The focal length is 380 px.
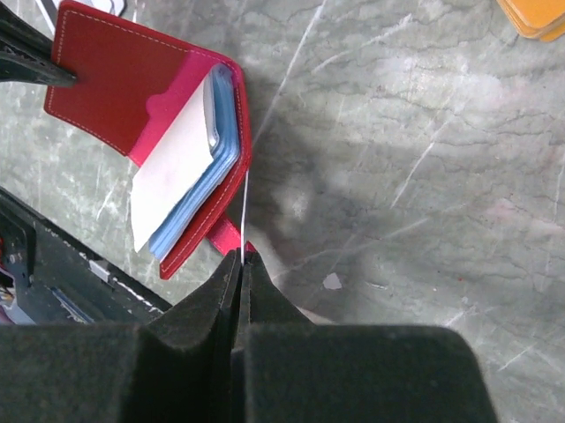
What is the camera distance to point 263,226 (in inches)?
8.29

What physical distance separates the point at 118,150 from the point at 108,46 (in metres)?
0.077

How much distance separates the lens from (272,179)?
20.2cm

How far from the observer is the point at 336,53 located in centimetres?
17.0

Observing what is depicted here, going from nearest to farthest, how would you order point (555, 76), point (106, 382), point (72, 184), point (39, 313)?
point (106, 382)
point (555, 76)
point (72, 184)
point (39, 313)

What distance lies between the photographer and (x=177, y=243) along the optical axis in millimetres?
199

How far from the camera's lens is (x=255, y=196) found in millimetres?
210

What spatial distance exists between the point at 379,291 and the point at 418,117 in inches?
3.09

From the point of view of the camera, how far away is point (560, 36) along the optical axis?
0.128 meters

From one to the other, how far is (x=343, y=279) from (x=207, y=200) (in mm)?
76

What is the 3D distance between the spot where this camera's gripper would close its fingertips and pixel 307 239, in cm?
5.5

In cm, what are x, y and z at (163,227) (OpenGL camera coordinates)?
(-6.1, -0.8, -19.3)

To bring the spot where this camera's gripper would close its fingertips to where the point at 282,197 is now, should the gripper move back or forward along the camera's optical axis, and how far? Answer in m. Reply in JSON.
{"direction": "forward", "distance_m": 0.052}

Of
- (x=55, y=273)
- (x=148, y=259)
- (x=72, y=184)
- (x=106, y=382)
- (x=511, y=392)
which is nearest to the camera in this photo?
(x=106, y=382)

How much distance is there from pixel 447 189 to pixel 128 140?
18.5cm

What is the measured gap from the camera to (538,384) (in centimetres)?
15.0

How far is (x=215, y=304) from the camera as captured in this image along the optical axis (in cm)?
8.9

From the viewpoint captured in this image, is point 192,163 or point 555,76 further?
point 192,163

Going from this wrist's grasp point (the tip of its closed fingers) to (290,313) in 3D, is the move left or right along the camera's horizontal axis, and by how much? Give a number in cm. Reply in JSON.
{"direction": "right", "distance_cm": 1.7}

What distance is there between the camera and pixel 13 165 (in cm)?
38.6

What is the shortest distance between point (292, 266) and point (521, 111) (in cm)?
12.1

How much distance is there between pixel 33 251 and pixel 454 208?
0.402 meters

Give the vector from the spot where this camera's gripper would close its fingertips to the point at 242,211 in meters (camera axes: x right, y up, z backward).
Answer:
(-0.008, 0.018, -0.066)

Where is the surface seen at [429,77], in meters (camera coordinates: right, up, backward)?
(0.057, 0.052, -0.152)

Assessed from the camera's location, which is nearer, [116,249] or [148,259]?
[148,259]

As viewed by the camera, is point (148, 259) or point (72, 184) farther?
point (72, 184)

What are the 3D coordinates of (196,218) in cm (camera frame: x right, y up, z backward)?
(-4.3, -0.4, -18.8)
